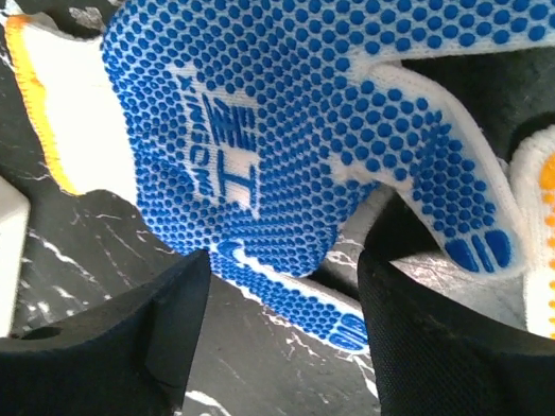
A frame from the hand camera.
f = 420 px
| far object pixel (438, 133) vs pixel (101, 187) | pixel (101, 187) |
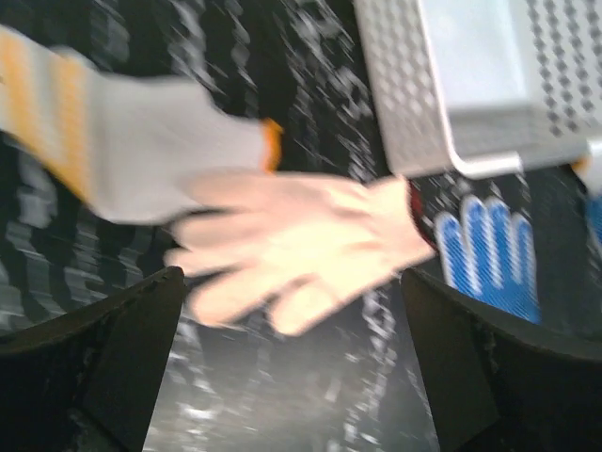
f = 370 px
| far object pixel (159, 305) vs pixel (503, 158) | pixel (503, 158) |
